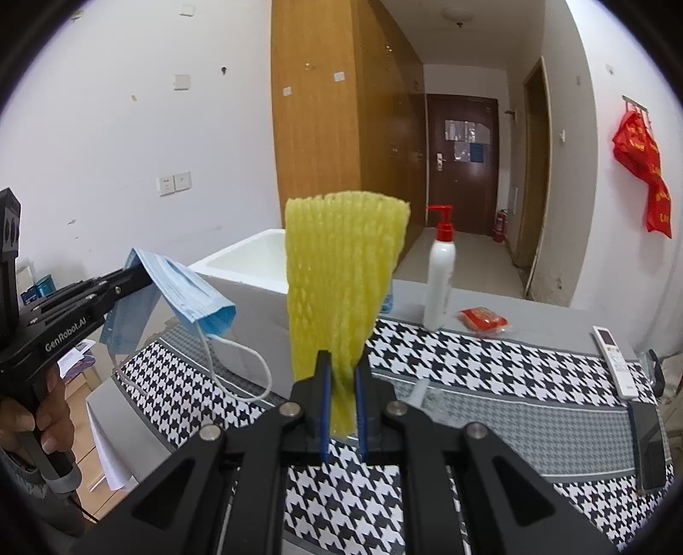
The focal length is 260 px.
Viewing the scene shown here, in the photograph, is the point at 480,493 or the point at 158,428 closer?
the point at 480,493

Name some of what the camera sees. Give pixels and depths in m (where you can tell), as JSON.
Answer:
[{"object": "desk", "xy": [491, 363], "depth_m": 0.331}, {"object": "yellow foam net sleeve", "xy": [342, 281]}, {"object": "dark phone", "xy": [647, 444]}]

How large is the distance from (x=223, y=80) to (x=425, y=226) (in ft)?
10.949

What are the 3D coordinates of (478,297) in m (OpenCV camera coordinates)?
(0.284, 0.014, 0.494)

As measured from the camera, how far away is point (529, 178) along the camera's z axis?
6.295 feet

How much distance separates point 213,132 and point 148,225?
0.587 m

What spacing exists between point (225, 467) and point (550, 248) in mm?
2019

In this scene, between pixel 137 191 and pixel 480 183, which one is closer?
pixel 137 191

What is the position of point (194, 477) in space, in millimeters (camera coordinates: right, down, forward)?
(-35, 45, 43)

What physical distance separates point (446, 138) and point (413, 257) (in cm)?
193.9

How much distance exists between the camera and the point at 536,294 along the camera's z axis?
159.1cm

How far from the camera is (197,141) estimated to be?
3.239 ft

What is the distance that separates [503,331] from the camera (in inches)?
15.34

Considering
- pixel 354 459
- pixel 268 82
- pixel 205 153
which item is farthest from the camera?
pixel 268 82

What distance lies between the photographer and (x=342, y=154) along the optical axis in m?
1.343

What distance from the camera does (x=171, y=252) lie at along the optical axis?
1.030m

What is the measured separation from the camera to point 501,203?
10.020ft

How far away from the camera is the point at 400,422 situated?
0.067 metres
